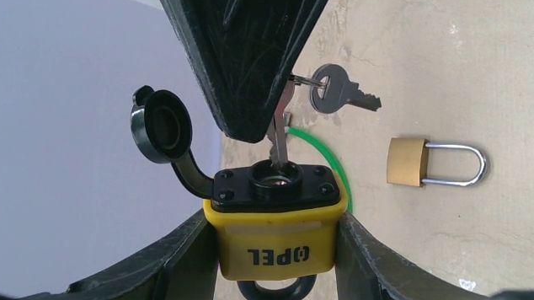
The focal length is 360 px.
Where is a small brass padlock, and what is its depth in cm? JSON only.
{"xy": [406, 167], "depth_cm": 42.5}
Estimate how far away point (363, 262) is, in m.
0.089
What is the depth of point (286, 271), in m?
0.126
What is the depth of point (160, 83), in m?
0.736
